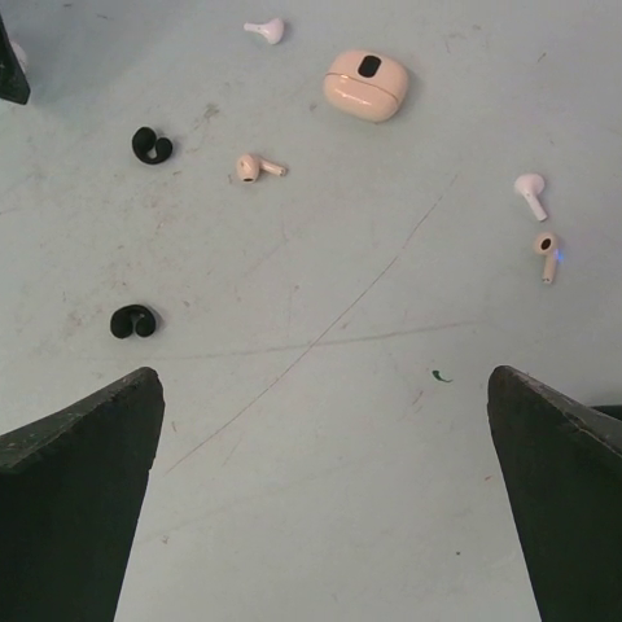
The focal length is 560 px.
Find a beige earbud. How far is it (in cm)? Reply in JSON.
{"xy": [253, 165], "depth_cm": 36.6}
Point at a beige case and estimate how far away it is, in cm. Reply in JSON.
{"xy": [367, 77], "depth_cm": 36.4}
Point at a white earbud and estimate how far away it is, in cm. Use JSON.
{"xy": [531, 182], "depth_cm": 35.4}
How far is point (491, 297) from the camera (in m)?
0.34
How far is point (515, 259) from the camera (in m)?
0.35
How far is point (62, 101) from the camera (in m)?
0.40
